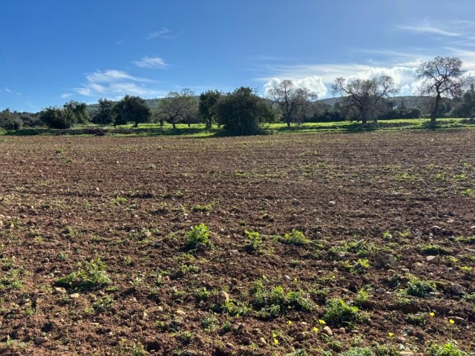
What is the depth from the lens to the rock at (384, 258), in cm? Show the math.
Edges: (373, 259), (396, 259)
True size across the view: about 37.5 cm
Size in pixels = 396 - 373 = 23 px
Focal length: about 350 px
Depth = focal length * true size / size in pixels = 350 * 37.5 / 23 = 570.7 cm
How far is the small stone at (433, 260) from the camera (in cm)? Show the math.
Edges: (425, 259), (439, 260)
True size across the view: about 22.9 cm
Size in pixels = sqrt((439 - 425)^2 + (260 - 259)^2) = 14 px
Depth = focal length * true size / size in pixels = 350 * 22.9 / 14 = 572.5 cm
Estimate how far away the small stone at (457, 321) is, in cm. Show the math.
Edges: (448, 319), (466, 320)
True size across the view: about 21.2 cm
Size in pixels = sqrt((466 - 448)^2 + (320 - 319)^2) = 18 px
Depth = focal length * true size / size in pixels = 350 * 21.2 / 18 = 412.2 cm
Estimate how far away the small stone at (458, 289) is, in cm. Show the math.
Edges: (451, 289), (464, 289)
True size across the view: about 19.5 cm
Size in pixels = 464 - 451 = 13 px
Depth = focal length * true size / size in pixels = 350 * 19.5 / 13 = 525.0 cm
